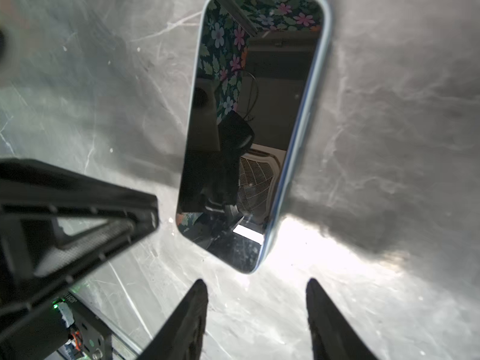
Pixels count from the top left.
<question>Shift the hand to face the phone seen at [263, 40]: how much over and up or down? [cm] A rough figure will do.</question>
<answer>right: 1 / up: 10</answer>
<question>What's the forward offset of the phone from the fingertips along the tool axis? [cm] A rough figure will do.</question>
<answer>7</answer>
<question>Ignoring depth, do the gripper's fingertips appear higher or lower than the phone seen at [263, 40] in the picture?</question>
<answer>lower</answer>
